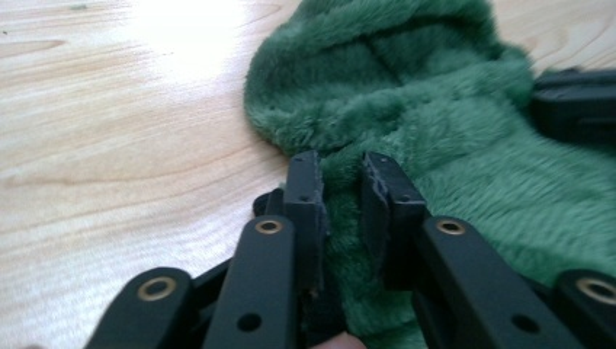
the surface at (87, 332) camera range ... 84 millimeters.
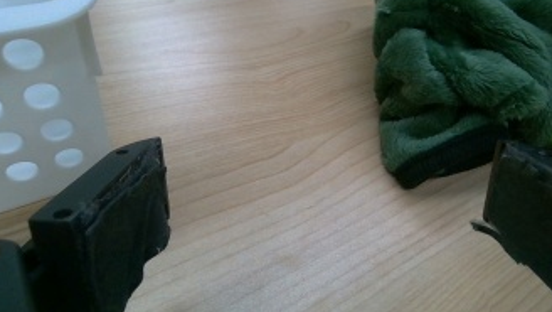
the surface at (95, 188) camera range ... 69 millimeters.
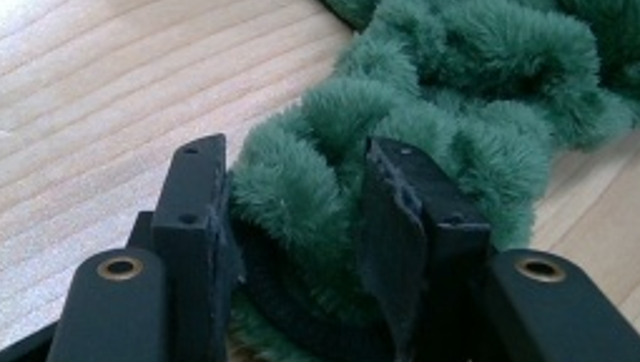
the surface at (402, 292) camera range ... 83 millimeters.
